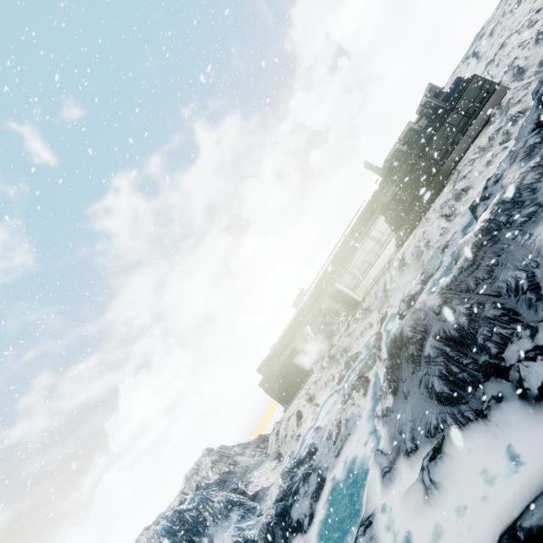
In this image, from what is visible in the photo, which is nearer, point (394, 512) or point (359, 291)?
point (394, 512)

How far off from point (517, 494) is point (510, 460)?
0.67 metres

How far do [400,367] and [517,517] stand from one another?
5240 millimetres

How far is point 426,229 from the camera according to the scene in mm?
18328

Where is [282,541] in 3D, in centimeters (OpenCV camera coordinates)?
(48, 1126, 1131)

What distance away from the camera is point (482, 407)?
608 centimetres

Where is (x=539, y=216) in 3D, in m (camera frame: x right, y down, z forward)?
(6.85, -1.40, 6.95)

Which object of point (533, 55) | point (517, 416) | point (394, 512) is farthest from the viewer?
point (533, 55)

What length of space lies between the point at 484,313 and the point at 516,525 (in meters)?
4.27

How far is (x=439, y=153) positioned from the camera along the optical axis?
813 inches

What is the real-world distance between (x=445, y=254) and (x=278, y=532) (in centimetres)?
1547

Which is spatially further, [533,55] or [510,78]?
[510,78]

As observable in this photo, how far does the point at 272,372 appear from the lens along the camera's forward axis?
28.9 m

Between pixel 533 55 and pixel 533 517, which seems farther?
pixel 533 55

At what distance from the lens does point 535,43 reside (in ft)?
62.3

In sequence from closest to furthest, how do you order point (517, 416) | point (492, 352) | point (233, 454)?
point (517, 416) < point (492, 352) < point (233, 454)

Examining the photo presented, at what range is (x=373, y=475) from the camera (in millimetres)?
8719

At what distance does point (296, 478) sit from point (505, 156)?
20.6 meters

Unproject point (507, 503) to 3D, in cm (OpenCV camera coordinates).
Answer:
(410, 403, 471)

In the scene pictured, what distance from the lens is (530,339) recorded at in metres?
5.66

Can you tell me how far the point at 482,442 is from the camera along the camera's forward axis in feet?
19.2

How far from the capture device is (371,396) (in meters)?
12.8

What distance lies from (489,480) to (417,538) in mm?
2215
